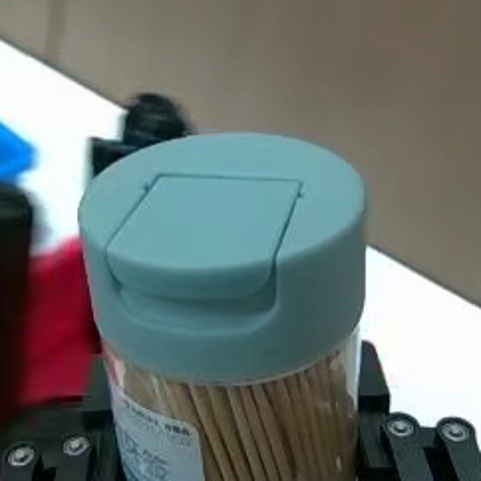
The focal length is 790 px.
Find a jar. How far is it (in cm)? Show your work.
Position in the image: (221, 239)
Endpoints: (107, 346), (357, 332)
Apparent span = sqrt((357 - 107)^2 + (346 - 332)^2) = 250 px
True span: about 3.8 cm
Distance = focal length * true span / apparent span = 790 * 3.8 / 250 = 12.0 cm
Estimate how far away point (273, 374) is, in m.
0.109
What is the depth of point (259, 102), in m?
0.623
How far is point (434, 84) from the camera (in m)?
0.529
